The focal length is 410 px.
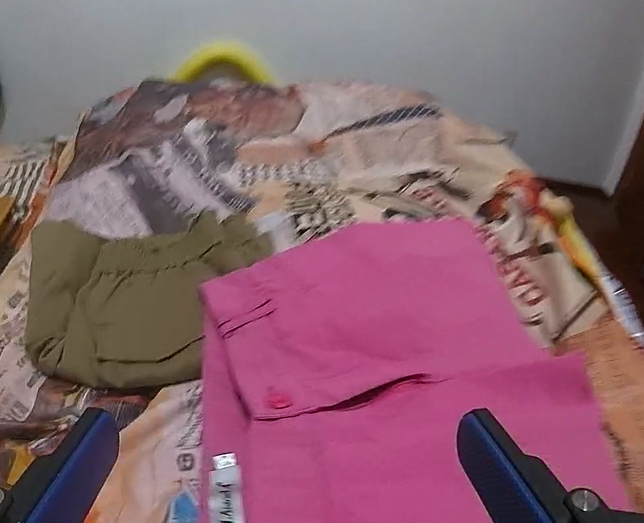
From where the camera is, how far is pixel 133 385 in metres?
0.319

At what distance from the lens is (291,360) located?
299mm

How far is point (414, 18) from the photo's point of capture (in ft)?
4.361

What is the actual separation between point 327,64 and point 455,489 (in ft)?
4.833

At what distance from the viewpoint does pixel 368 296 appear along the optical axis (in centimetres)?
34.5

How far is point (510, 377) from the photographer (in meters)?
0.292

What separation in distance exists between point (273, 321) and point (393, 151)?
0.404 meters

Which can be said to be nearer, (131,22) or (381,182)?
(381,182)

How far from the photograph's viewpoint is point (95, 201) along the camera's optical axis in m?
0.498

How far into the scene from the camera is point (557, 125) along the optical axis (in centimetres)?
175.1

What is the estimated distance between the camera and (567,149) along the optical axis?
1.862 m

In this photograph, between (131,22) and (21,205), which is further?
(131,22)

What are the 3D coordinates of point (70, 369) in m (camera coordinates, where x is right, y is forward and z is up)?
(-0.225, 0.307, -0.093)

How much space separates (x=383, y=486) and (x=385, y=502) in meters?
0.011

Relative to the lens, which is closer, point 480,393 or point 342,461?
point 342,461

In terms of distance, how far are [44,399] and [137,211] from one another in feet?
0.959

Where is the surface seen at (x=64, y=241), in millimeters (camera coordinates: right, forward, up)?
(-285, 392, 28)

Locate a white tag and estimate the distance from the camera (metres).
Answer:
(228,500), 0.197 metres
